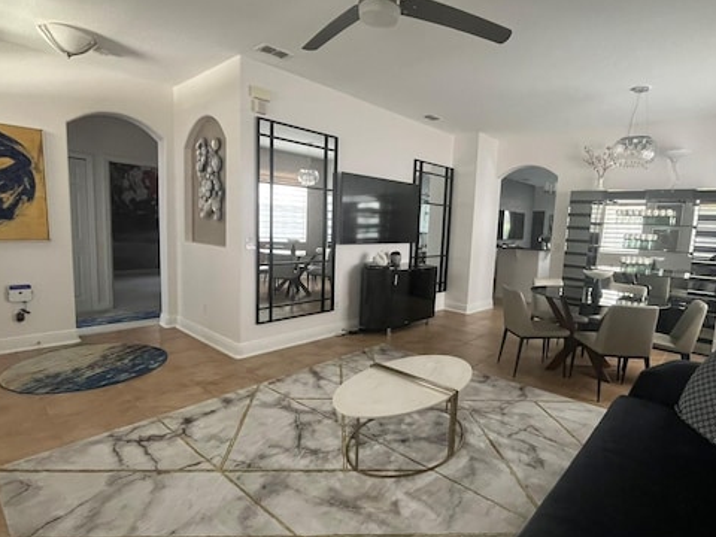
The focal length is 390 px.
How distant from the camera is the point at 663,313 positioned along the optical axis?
371 cm

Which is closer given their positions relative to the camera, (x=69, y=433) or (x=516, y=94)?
(x=69, y=433)

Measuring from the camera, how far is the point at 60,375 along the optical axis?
3.42m

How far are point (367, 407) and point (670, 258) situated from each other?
4.69 meters

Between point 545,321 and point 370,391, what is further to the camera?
point 545,321

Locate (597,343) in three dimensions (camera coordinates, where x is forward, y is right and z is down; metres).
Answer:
(3.09, 2.02, 0.63)

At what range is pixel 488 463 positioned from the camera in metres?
2.20

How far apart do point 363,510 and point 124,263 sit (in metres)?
7.39

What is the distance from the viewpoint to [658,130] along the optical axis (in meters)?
4.62

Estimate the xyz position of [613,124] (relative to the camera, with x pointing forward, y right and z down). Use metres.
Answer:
(4.83, 3.39, -1.89)

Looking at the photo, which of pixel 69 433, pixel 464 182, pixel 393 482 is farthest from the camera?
pixel 464 182

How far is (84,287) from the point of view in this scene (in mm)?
5426

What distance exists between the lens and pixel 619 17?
2420 millimetres

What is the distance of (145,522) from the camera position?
1.82 m

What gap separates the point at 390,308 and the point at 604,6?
344cm

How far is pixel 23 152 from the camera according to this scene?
12.7 feet

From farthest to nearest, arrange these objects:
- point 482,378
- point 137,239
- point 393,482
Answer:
point 137,239
point 482,378
point 393,482

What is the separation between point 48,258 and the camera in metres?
4.12

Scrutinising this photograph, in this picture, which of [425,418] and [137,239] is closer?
[425,418]

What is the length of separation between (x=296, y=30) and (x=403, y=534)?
11.1 feet

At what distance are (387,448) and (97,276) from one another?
4.90 m

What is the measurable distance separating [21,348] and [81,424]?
6.59ft

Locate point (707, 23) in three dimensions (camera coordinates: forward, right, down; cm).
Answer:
(240, 234, -164)
